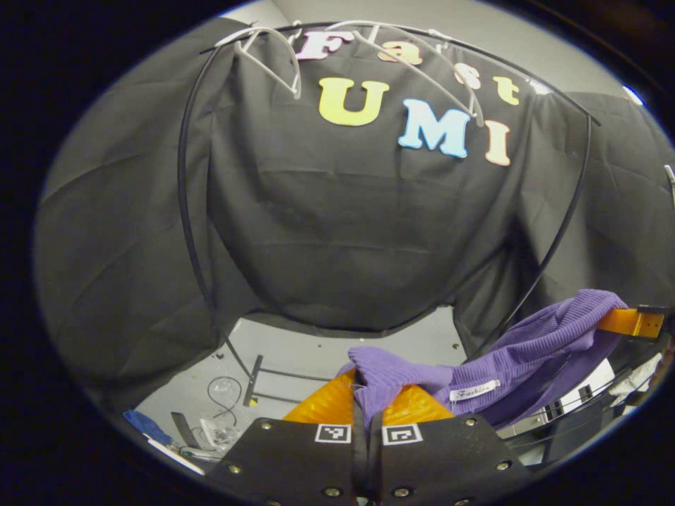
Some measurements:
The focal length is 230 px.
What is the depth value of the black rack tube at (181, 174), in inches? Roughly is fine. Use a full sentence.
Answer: The black rack tube at (181, 174) has a depth from the camera of 16 inches.
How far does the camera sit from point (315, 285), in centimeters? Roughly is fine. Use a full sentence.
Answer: Looking through the camera, point (315, 285) is about 122 centimeters away.
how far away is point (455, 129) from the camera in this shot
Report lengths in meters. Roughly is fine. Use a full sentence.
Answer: The z-distance from the camera to point (455, 129) is 0.84 meters.
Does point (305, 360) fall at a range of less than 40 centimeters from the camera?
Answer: no
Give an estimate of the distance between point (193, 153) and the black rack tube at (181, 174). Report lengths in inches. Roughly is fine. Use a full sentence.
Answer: distance from point (193, 153) to the black rack tube at (181, 174) is roughly 23 inches
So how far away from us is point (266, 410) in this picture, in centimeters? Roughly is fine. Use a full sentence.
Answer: In camera coordinates, point (266, 410) has a depth of 78 centimeters.
